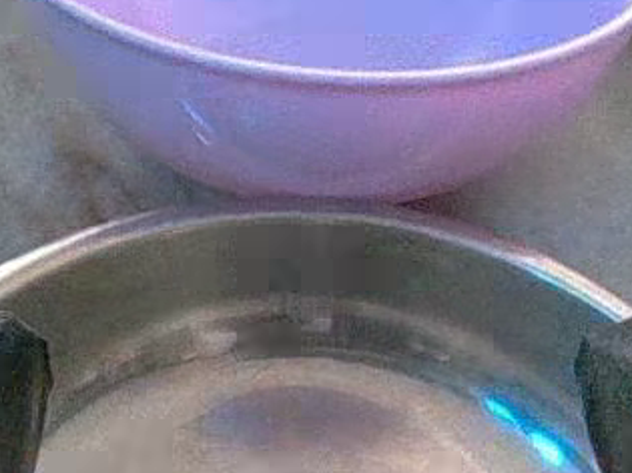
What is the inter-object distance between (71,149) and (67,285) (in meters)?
0.070

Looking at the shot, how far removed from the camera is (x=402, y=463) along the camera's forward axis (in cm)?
14.5

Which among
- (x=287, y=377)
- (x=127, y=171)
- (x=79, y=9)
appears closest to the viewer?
(x=79, y=9)

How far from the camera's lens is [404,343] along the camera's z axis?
0.510 ft

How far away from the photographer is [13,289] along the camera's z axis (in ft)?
0.457

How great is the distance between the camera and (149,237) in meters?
0.146

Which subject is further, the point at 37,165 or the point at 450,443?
the point at 37,165

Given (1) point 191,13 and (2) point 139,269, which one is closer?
(2) point 139,269

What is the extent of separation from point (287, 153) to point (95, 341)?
5.1 cm

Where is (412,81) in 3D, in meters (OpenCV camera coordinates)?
(0.014, -0.023, 0.122)

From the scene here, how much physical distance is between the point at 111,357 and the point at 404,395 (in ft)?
0.184

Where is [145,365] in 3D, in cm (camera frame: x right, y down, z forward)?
(-3.3, 2.5, 15.4)

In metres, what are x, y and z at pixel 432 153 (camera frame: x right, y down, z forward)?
(0.019, -0.014, 0.137)

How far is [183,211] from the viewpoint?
0.487 ft

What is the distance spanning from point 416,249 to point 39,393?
0.077 meters

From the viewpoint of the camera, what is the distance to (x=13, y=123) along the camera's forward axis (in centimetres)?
21.0

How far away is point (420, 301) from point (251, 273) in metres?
0.032

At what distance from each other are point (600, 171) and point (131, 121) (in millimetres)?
119

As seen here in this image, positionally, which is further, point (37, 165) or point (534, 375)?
point (37, 165)

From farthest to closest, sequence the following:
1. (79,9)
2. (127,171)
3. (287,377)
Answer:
(127,171) → (287,377) → (79,9)

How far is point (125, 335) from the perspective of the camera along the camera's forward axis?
0.497 feet

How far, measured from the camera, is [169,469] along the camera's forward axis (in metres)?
0.144

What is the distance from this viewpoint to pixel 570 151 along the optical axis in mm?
211
